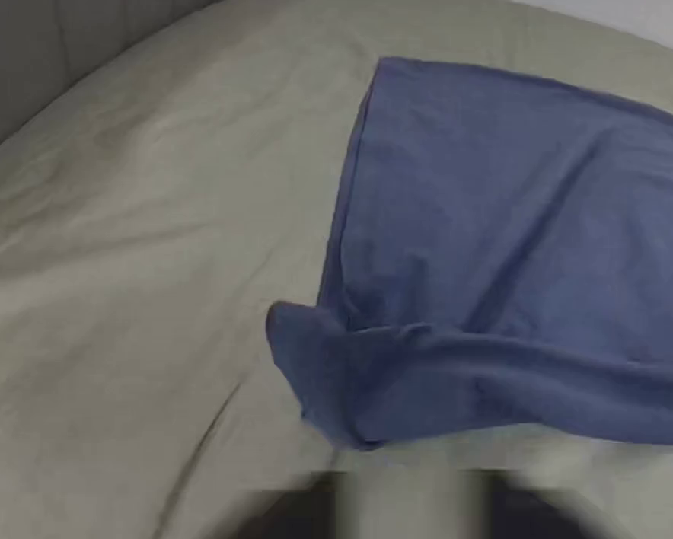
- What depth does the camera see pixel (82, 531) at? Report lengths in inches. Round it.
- 6 inches.
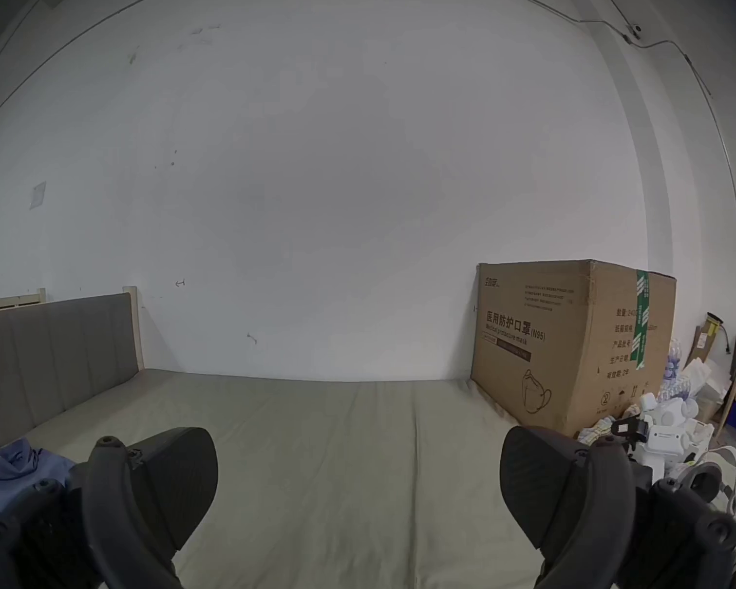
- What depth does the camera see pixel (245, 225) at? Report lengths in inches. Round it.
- 39 inches.
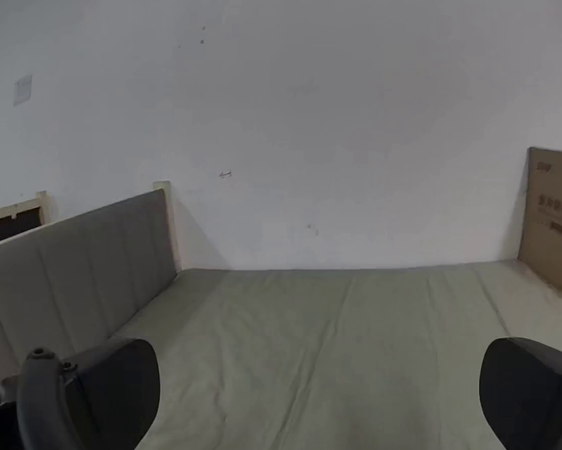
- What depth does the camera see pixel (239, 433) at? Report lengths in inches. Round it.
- 17 inches.
